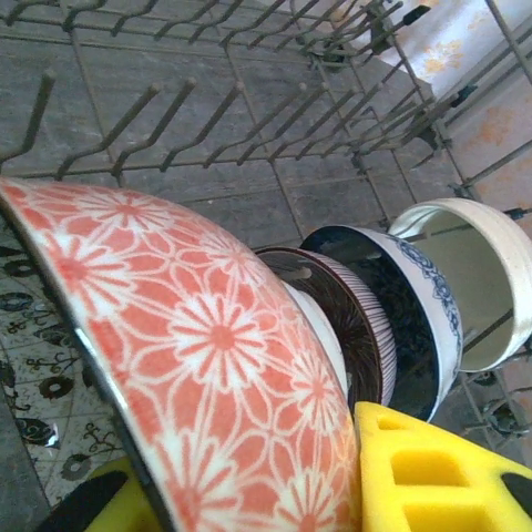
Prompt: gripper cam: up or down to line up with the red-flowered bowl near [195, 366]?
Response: up

